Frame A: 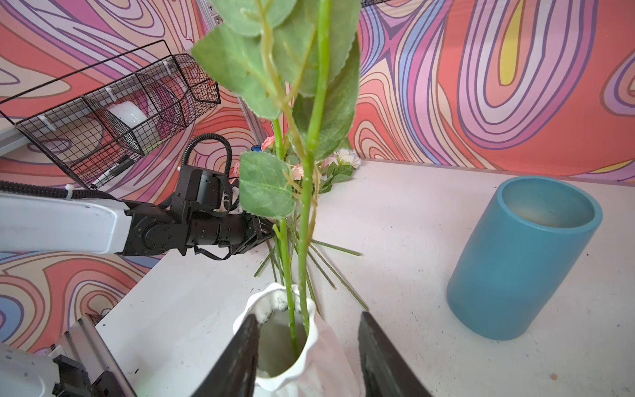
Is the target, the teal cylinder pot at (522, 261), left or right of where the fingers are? It's right for the teal cylinder pot at (522, 261).
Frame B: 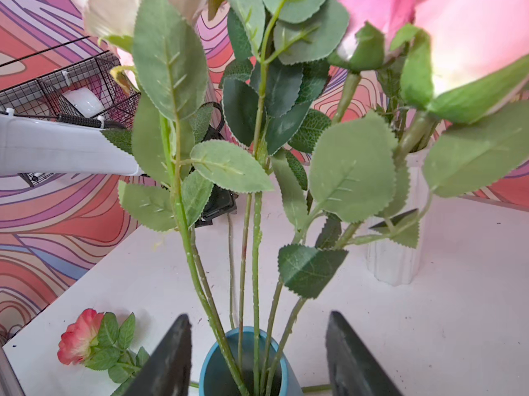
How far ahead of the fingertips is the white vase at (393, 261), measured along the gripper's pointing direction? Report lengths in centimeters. Still 27.8 cm.
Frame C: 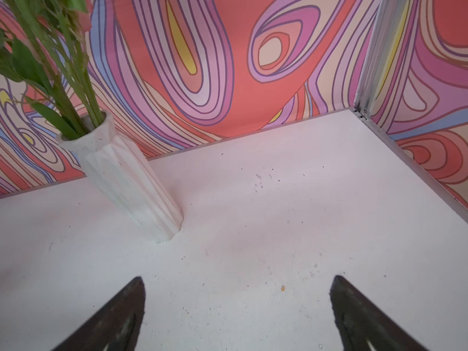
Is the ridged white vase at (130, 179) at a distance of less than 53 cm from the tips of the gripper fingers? yes
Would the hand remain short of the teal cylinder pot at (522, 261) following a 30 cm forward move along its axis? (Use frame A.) no
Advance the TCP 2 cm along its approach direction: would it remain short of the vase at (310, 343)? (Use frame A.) yes
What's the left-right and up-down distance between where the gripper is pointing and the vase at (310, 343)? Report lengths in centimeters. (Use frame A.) Move the gripper 0.1 cm to the right and 7.0 cm down.
